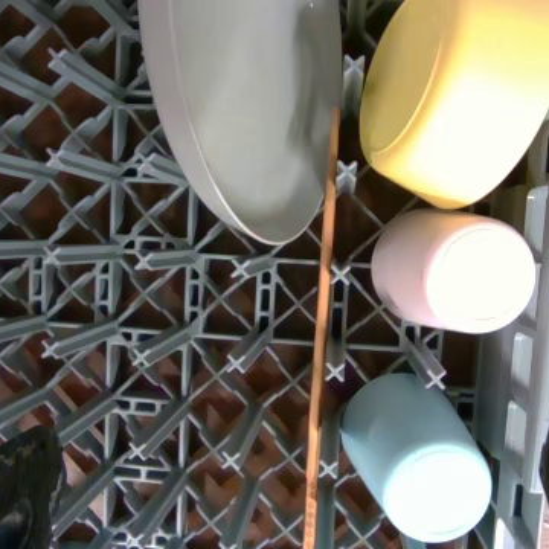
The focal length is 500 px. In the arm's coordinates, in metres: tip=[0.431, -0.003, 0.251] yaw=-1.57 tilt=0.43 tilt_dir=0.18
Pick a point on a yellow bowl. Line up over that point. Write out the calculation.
Yellow bowl: at (462, 77)
Where the gripper would land: (333, 313)
Gap right in the image ~ 0.055 m
Gap up in the image ~ 0.112 m
Image right, in the arm's axes = (cos(yaw), sin(yaw)) = (cos(-1.57), sin(-1.57)) = (0.001, -1.000)
Image up, in the arm's axes = (-sin(yaw), cos(yaw)) = (1.000, 0.001)
Move = gap right * image right + gap up * image up = 0.055 * (0.001, -1.000) + 0.112 * (1.000, 0.001) = (0.112, -0.055) m
Target = tip + move = (0.431, -0.003) + (0.112, -0.055) = (0.543, -0.058) m
Length of the move = sqrt(0.112**2 + (-0.055)**2) = 0.125 m
Already lined up (within 0.02 m)? 0.125 >= 0.02, so no
